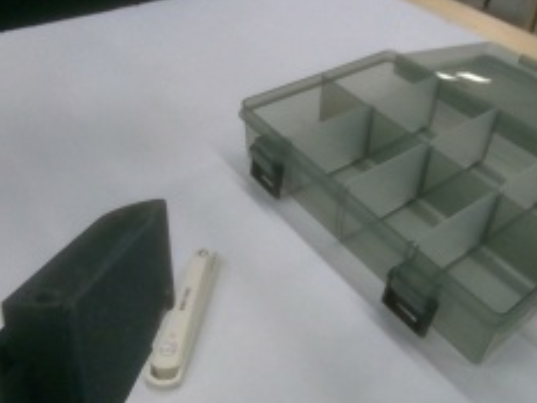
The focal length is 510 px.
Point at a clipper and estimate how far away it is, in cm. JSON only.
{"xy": [181, 320], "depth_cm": 22.5}
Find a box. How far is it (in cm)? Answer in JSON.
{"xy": [431, 181], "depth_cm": 29.1}
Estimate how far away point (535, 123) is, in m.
0.373
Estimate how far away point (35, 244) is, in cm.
26.9
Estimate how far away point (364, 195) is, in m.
0.268
